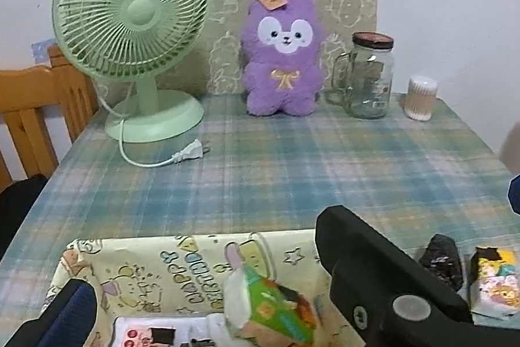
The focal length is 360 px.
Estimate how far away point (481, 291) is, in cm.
26.1
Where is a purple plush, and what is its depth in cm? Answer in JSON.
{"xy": [283, 55], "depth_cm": 54.4}
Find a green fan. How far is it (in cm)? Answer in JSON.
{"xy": [133, 32], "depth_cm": 40.2}
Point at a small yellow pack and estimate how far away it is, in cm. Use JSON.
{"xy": [494, 283], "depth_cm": 26.8}
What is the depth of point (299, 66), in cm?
55.2
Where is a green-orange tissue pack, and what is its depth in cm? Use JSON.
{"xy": [277, 318], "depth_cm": 20.6}
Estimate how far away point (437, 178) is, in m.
0.440
